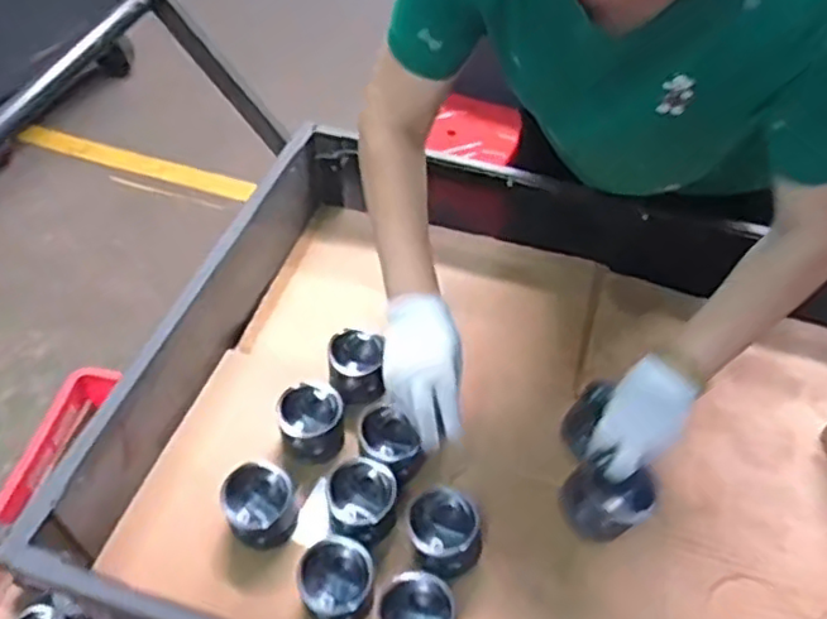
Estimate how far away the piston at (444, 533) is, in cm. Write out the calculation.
Edges: (444, 486), (444, 579)
True size ≈ 11.2 cm
Size in the image = 579 − 486 = 93 px
Focal length ≈ 760 px
Distance = focal length × true size / size in the image = 760 × 11.2 / 93 = 91.5 cm
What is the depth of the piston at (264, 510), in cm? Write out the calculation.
Edges: (259, 461), (259, 549)
True size ≈ 10.9 cm
Size in the image = 549 − 461 = 88 px
Distance = focal length × true size / size in the image = 760 × 10.9 / 88 = 94.1 cm
